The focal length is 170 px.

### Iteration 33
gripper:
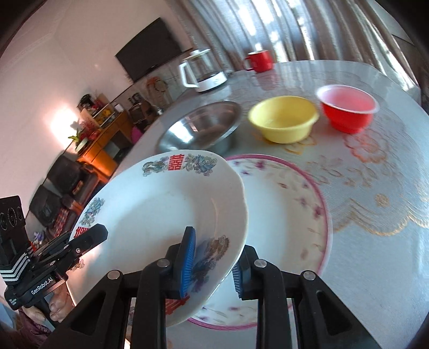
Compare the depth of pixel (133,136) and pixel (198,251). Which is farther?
Pixel (133,136).
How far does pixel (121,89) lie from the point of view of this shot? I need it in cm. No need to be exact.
211 cm.
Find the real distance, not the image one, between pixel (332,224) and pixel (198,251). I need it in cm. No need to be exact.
14 cm.
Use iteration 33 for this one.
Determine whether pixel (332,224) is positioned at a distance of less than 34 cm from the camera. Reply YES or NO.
YES.
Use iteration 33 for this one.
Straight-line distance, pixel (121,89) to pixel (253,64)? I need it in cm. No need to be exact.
259 cm.

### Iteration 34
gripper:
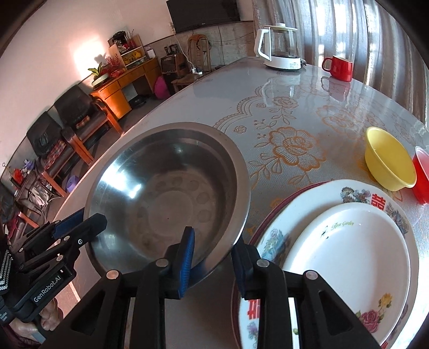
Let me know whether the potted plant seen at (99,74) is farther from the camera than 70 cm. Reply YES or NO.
YES.
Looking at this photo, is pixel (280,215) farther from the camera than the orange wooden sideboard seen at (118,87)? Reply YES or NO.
NO.
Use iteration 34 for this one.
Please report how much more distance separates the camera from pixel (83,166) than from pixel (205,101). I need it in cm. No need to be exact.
149 cm.
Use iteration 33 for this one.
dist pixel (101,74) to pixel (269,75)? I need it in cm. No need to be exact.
296 cm.
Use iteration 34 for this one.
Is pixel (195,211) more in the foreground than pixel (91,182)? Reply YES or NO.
YES.
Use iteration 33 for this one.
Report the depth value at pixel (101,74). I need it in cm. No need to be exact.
185 cm.
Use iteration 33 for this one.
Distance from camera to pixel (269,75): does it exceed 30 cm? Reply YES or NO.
YES.
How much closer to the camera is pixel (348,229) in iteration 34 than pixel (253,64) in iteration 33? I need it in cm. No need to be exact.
39 cm.
